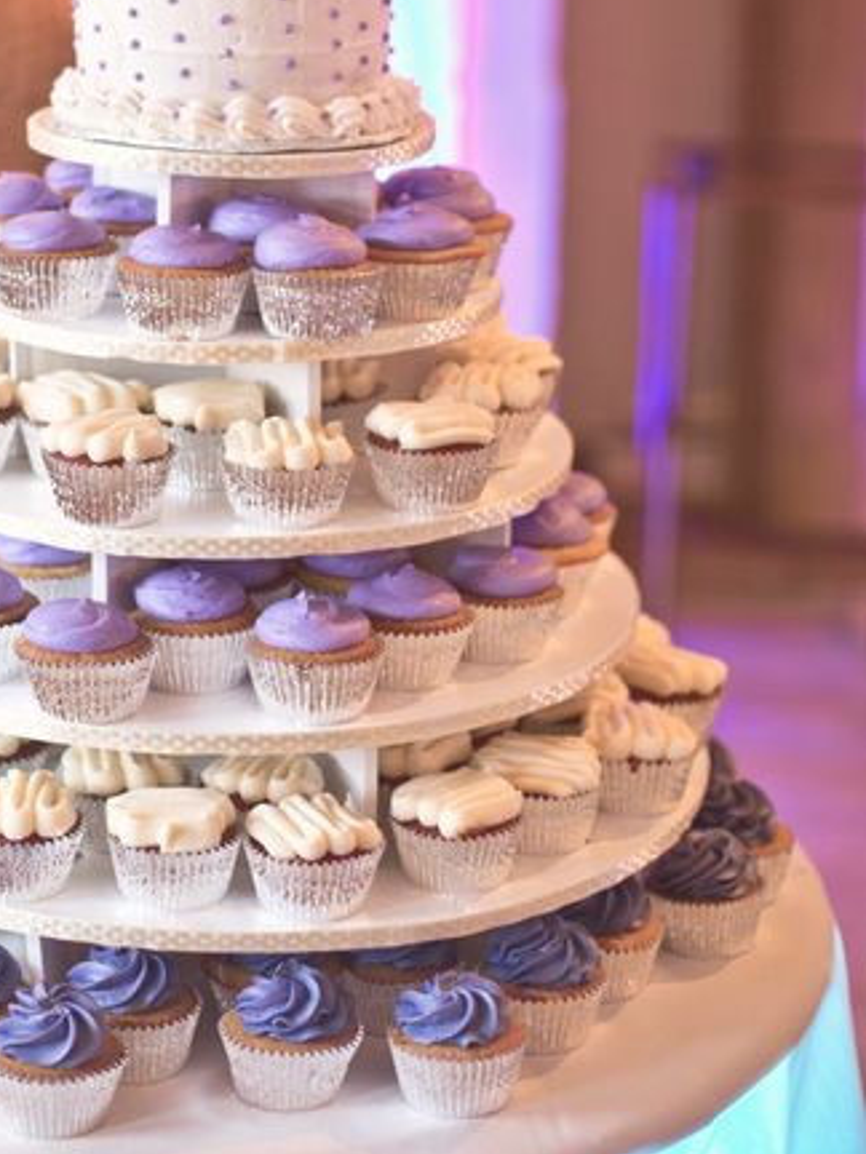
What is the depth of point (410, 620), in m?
2.727
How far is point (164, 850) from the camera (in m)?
2.607
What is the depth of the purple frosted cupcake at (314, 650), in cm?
262.7
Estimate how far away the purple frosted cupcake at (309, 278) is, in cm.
268.6
